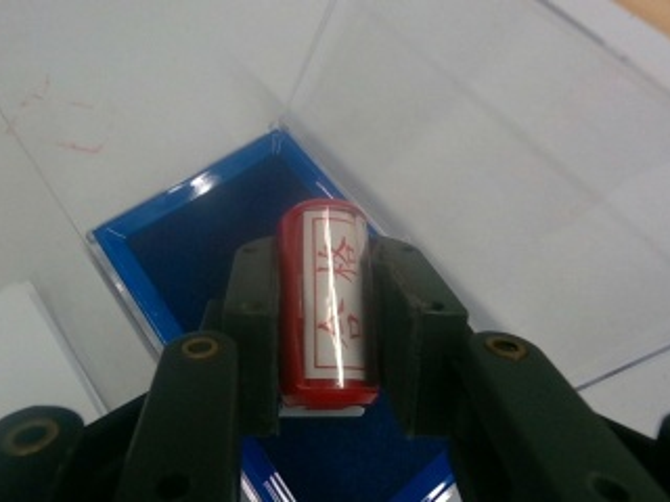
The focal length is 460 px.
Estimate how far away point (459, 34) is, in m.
0.235
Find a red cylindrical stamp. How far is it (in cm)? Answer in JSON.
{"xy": [329, 371], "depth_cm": 8.4}
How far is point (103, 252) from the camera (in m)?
0.157
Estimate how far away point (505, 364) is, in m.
0.066
